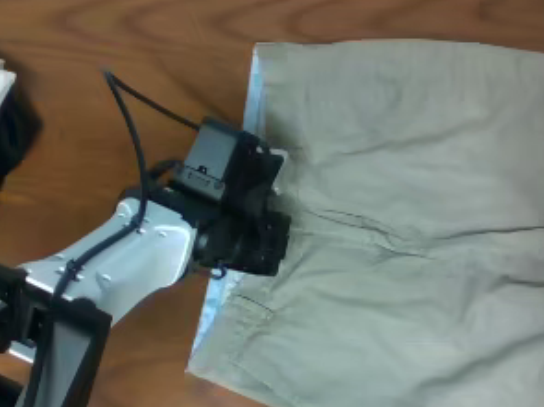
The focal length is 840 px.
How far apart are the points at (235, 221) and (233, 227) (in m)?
0.007
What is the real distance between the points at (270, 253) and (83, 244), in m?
0.286
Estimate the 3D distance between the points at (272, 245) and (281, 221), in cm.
2.5
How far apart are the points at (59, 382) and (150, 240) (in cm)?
16.0
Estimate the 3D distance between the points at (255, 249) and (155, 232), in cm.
22.3
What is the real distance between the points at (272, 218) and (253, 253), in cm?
3.9
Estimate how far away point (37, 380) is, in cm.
47.8
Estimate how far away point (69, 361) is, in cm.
47.6
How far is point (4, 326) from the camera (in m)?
0.522
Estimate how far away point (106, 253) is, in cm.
56.8
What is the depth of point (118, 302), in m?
0.566
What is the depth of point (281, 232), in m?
0.822
